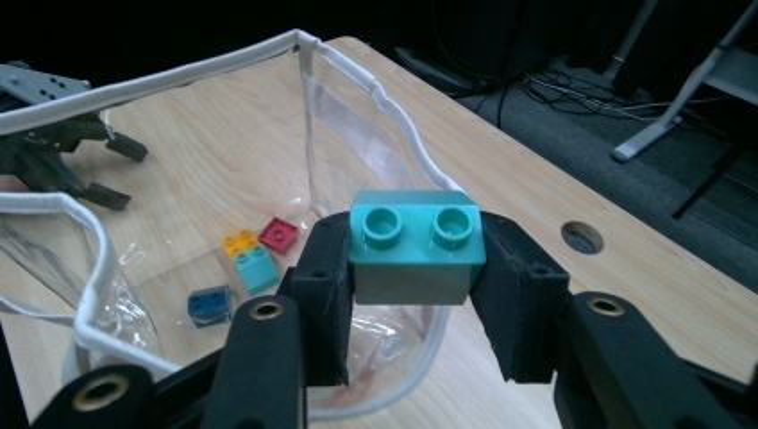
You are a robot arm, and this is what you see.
[request] Which horizontal direction in the camera image points from the blue brick at column 210, row 310 toward the teal brick at column 417, row 256: left or right?
[reply] right
[request] If you numbered the teal brick at column 417, row 256 and the blue brick at column 210, row 310 from left to right, which would get number 1: the teal brick at column 417, row 256 or the blue brick at column 210, row 310?
[reply] the blue brick
